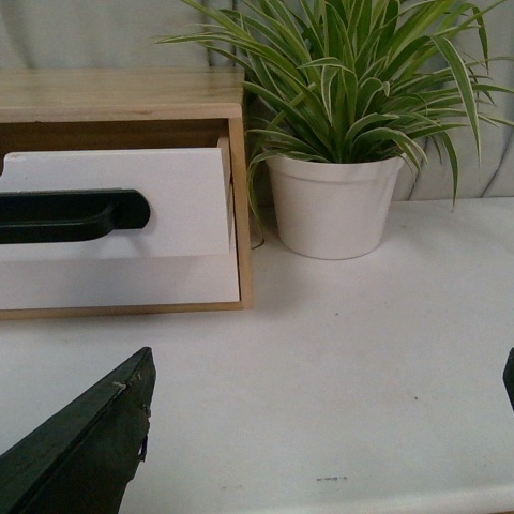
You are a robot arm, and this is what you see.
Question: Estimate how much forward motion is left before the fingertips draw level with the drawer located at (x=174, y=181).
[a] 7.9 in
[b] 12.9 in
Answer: a

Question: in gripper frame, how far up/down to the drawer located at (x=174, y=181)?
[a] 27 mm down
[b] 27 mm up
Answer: a

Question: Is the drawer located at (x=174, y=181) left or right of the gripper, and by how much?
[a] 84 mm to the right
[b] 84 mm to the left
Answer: b

